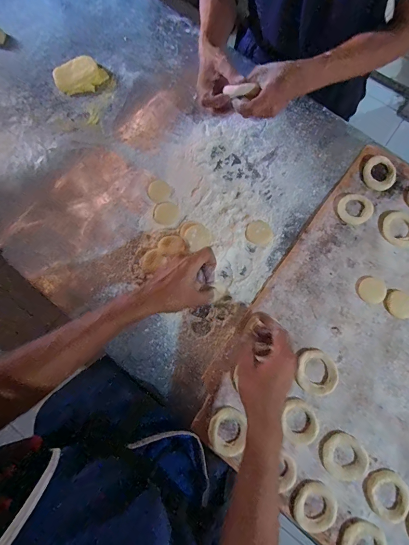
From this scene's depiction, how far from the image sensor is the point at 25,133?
0.60m

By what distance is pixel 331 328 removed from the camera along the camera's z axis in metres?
0.51

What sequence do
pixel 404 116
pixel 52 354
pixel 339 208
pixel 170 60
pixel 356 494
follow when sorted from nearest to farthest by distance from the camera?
pixel 52 354
pixel 356 494
pixel 339 208
pixel 170 60
pixel 404 116

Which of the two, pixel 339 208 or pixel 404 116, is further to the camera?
pixel 404 116

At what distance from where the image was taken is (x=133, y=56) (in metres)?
0.62

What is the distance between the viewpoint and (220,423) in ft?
1.60

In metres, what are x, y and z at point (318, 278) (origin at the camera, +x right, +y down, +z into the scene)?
(0.200, 0.010, 0.527)

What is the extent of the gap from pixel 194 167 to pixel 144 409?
0.43m

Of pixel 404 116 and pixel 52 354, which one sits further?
pixel 404 116

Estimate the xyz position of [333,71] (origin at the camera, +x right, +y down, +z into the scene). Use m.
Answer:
(0.224, -0.349, 0.499)

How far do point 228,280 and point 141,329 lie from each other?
17.1 centimetres

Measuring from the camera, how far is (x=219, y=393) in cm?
49.9

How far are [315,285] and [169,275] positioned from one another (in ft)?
0.86

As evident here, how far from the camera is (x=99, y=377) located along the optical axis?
488mm

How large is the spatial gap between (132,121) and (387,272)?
22.23 inches

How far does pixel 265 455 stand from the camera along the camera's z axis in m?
0.37

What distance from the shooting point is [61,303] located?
53.8 centimetres

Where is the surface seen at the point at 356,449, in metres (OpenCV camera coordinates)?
(0.232, 0.269, 0.470)

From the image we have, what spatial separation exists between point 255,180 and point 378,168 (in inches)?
9.13

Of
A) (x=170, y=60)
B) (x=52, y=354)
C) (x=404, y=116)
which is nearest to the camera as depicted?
(x=52, y=354)

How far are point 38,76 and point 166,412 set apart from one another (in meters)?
0.72

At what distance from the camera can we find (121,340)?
1.664 feet

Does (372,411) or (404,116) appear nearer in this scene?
(372,411)
